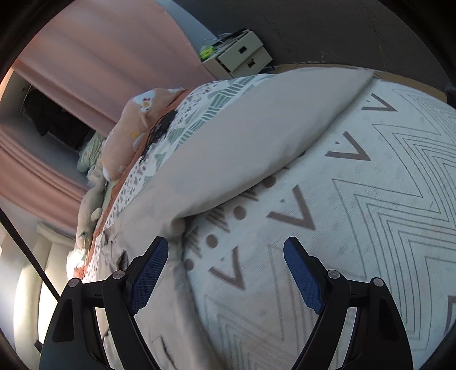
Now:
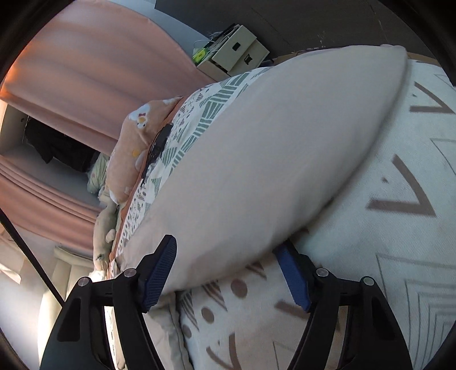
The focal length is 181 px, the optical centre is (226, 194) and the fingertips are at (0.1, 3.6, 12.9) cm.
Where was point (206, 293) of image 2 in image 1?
[211, 222]
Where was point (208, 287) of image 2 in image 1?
[211, 216]
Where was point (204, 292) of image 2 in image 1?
[209, 222]
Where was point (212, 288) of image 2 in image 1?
[216, 216]
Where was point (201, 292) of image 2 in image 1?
[207, 223]
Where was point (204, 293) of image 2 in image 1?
[209, 223]
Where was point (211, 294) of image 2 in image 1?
[216, 222]
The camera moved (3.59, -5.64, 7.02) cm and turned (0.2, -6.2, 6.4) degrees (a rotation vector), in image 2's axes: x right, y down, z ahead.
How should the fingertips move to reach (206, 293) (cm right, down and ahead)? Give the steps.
Same point in image 1: (211, 222)
Lens distortion: too large to triangulate
Estimated depth: about 13.8 cm
Right of the camera: about -1.7 cm
Down from the camera: about 8.4 cm
Offset = (right, down, depth) - fingertips = (-1.7, 8.4, 13.8) - (0.1, 3.6, 12.9) = (-1.8, 4.8, 0.9) cm
Between the fingers? no
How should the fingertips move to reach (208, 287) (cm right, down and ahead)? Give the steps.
Same point in image 1: (211, 216)
Lens distortion: too large to triangulate
Estimated depth: about 14.0 cm
Right of the camera: about -1.5 cm
Down from the camera: about 7.9 cm
Offset = (right, down, depth) - fingertips = (-1.5, 7.9, 14.0) - (0.1, 3.6, 12.9) = (-1.6, 4.3, 1.1) cm
Between the fingers? no
